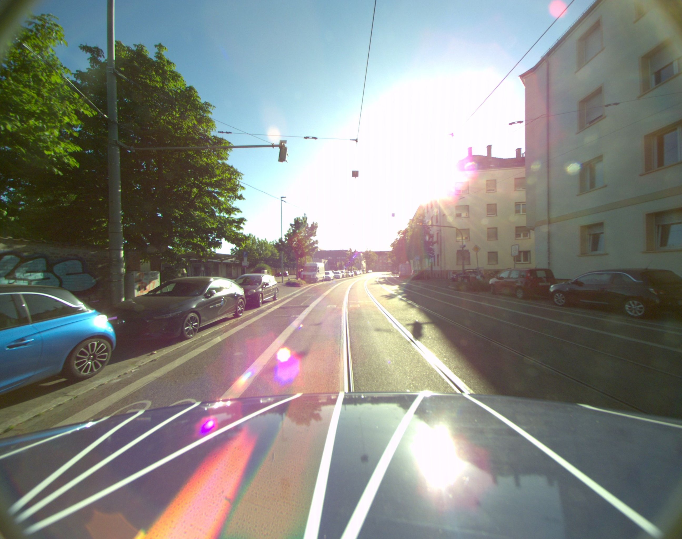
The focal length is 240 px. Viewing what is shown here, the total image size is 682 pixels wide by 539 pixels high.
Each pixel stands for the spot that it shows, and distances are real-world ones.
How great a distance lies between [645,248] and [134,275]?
1946 cm

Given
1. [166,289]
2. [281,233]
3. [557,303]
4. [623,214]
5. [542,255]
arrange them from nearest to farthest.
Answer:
[166,289]
[557,303]
[623,214]
[542,255]
[281,233]

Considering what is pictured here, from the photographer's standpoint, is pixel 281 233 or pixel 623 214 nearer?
pixel 623 214

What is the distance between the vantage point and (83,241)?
1049cm

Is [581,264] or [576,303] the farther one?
[581,264]

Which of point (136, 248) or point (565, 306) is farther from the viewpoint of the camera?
point (136, 248)

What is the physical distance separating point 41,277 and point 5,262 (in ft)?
2.34

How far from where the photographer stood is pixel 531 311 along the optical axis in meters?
8.95

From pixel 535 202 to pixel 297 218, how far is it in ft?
60.8

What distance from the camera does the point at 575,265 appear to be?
12585 mm

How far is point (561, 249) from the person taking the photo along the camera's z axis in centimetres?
1334

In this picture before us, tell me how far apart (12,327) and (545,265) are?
20.0 m

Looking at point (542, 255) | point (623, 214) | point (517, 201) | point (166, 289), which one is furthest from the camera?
point (517, 201)

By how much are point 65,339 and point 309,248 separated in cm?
2173

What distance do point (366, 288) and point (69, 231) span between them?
57.6ft

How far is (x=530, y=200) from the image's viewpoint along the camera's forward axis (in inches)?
598

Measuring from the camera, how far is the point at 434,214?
123 feet

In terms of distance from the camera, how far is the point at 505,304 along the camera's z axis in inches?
428

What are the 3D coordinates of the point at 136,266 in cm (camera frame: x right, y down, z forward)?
(-753, -20, 875)

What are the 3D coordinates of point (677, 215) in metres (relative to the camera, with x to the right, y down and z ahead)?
(12.49, -2.10, 8.91)

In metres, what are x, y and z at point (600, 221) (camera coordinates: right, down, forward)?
(12.16, -2.38, 11.29)

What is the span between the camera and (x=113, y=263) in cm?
746

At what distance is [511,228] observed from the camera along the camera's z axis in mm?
31087
